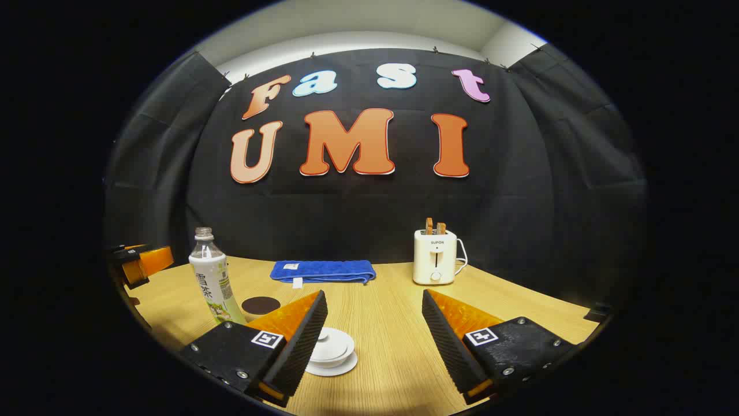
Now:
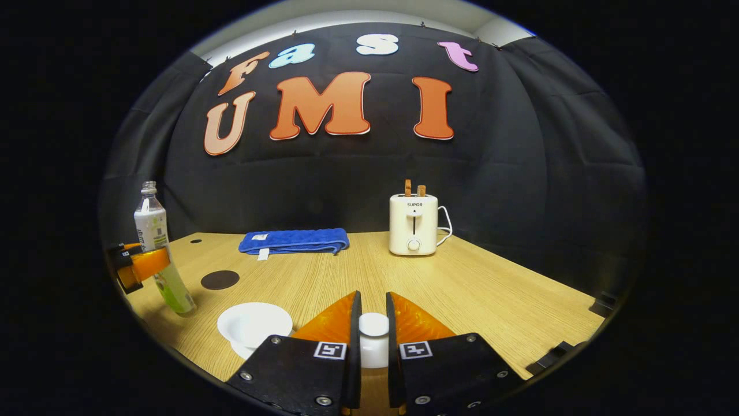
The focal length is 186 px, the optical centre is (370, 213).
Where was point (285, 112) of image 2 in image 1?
[314, 148]
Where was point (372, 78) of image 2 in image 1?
[394, 115]
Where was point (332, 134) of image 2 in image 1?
[360, 174]
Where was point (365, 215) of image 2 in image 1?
[387, 248]
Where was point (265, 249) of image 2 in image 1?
[299, 278]
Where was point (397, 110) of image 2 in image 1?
[418, 149]
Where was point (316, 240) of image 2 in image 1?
[346, 271]
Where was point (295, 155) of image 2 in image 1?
[324, 191]
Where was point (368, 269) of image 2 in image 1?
[397, 297]
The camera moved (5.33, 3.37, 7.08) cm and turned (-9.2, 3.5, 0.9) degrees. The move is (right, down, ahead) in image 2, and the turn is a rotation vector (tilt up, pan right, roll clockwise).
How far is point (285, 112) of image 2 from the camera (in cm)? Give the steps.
Same point in image 1: (314, 148)
Lens distortion: too large to triangulate
Depth by eye: about 60.5 cm
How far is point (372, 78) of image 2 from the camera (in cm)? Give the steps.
Same point in image 1: (394, 115)
Lens distortion: too large to triangulate
Depth by eye: about 61.0 cm
